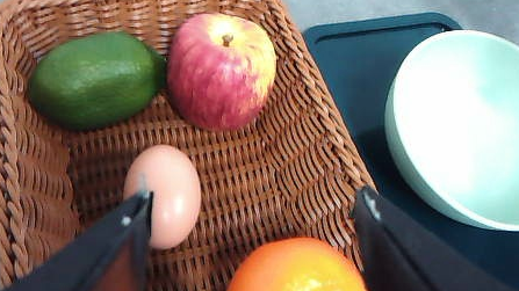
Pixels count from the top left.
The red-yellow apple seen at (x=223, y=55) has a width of 2.7 inches.
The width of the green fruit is 2.2 inches.
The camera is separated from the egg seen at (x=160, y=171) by 11.7 inches.
